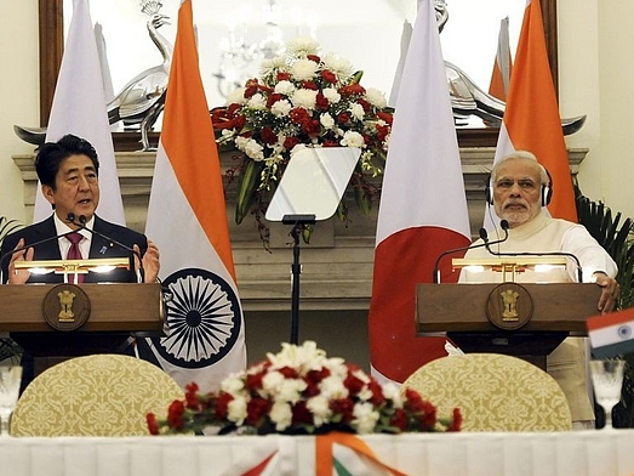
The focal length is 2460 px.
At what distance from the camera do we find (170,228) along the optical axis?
31.3 ft

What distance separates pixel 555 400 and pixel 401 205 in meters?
3.40

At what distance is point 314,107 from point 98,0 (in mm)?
1523

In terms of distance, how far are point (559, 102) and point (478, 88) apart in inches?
16.4

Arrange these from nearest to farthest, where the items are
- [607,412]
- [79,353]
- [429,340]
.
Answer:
[607,412], [79,353], [429,340]

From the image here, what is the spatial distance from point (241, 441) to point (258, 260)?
5649 mm

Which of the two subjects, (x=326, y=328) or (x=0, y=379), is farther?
(x=326, y=328)

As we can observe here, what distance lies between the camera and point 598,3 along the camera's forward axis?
1077 centimetres

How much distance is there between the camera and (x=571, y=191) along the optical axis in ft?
31.7

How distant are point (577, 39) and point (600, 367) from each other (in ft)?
18.1

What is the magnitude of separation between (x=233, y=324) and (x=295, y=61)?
4.61 feet

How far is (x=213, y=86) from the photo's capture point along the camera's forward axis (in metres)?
10.8

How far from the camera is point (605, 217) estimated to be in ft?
31.8

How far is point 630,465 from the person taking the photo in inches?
185

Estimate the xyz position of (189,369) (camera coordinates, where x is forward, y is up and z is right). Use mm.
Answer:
(9306, -498, -482)

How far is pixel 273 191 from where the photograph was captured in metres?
10.0

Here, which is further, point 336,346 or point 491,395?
point 336,346

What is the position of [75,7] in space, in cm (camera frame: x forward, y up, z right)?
(975, 91, -96)

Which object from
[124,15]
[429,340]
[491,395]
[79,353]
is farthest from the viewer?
[124,15]

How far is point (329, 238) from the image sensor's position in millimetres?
10313

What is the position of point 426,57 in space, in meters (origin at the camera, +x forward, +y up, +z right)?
(9.76, 0.71, 0.43)

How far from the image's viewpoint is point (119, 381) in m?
6.28
